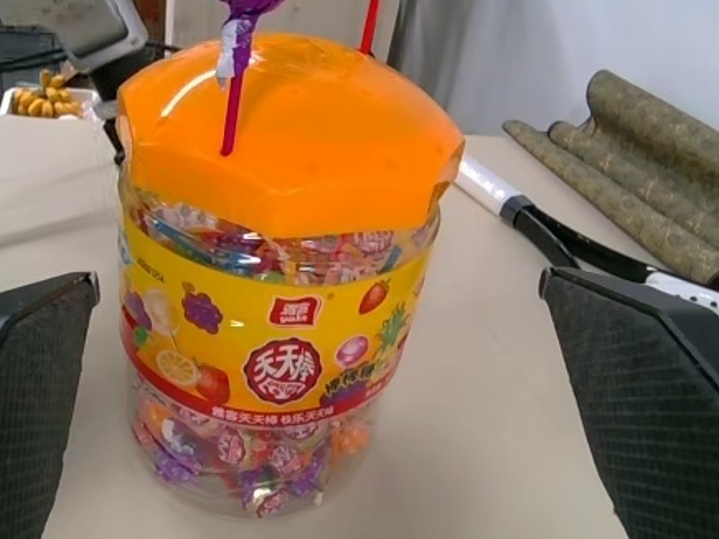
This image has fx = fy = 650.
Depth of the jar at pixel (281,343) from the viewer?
26.2 centimetres
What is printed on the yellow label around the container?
The label has pictures of fruit, such as grapes, strawberries and an orange slice, along with Chinese characters.
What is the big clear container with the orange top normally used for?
It is normally used for storing and displaying wrapped candies or lollipops.
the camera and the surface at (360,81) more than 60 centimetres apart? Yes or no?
no
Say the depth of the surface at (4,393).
6.6 centimetres
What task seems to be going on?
Handling lollipops at a candy jar
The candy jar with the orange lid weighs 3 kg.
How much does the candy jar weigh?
The candy jar weighs 3 kg.
